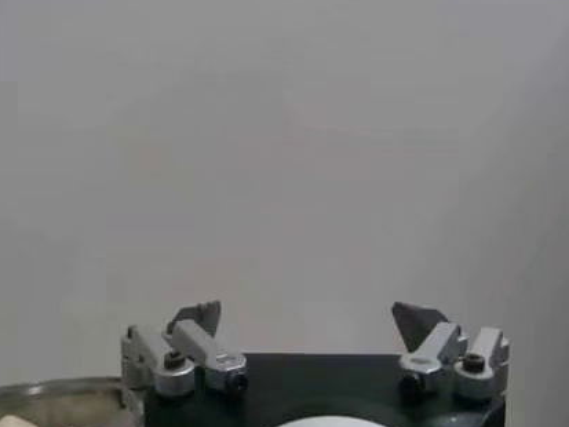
> the depth at point (x=391, y=142)? Answer in a sentence.
The camera is separated from point (x=391, y=142) by 58.7 centimetres.
> What's the depth of point (x=329, y=190) in this frame? Answer in a sentence.
The distance from the camera to point (x=329, y=190) is 58.1 centimetres.
> Quick one: depth of point (x=363, y=156)? Answer in a sentence.
The estimated depth of point (x=363, y=156) from the camera is 58.5 centimetres.
